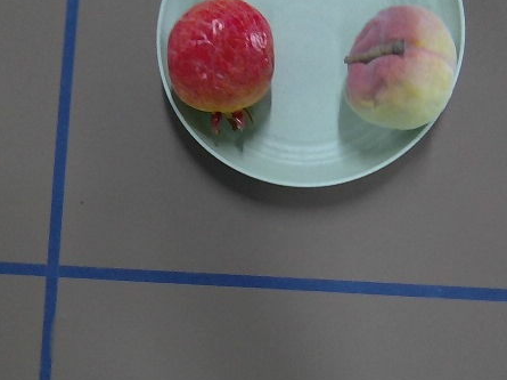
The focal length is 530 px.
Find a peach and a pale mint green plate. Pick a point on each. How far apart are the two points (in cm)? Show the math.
Peach: at (402, 57), depth: about 35.3 cm
Pale mint green plate: at (307, 139), depth: about 41.7 cm
Offset across the image: about 7.3 cm
Depth offset = 41.7 - 35.3 = 6.4 cm
Total distance = sqrt(offset across the image^2 + depth offset^2) = sqrt(7.3^2 + 6.4^2) = 9.7 cm
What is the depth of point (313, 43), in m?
0.42
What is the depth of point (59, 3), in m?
0.43
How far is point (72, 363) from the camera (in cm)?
43.5
